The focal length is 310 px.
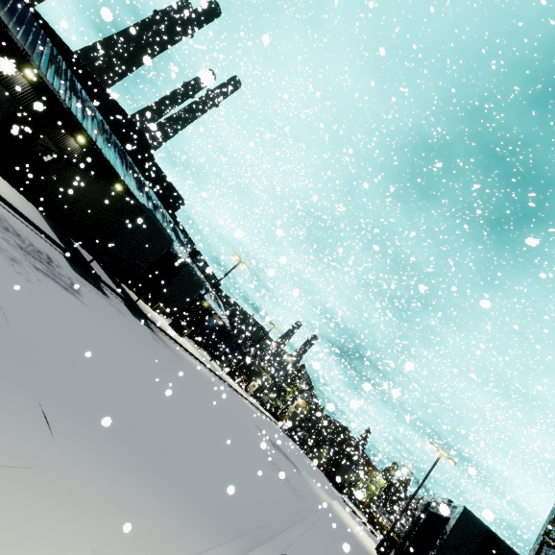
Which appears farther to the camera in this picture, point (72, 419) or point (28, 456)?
point (72, 419)

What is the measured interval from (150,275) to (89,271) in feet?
11.7

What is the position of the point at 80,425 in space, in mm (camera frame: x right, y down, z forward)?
(-3171, 2379, 4882)

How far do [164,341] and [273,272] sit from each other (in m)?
16.8

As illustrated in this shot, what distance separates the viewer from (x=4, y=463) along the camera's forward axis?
10.5 feet

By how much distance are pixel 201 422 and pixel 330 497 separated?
2806 cm

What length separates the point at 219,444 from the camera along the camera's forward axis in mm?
11368

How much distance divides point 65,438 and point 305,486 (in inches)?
903

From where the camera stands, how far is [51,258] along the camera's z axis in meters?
12.4

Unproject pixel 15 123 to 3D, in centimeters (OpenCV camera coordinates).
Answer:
(-1890, -1109, 2184)

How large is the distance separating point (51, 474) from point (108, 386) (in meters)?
3.67

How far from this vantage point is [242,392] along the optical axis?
44816mm

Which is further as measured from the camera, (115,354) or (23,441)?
(115,354)

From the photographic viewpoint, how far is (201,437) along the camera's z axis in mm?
10095

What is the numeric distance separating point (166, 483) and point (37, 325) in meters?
4.20

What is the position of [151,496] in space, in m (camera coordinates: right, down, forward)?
(-2.07, 3.58, 4.99)

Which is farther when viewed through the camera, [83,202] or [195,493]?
[83,202]

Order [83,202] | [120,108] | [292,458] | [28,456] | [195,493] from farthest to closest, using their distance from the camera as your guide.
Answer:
[292,458] > [120,108] > [83,202] > [195,493] > [28,456]

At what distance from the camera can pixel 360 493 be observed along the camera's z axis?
23.3ft

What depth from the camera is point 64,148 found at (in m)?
24.6

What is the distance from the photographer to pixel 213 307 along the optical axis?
4943 cm

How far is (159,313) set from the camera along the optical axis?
1290 inches

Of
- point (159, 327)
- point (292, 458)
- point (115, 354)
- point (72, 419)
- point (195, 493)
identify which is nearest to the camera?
point (72, 419)
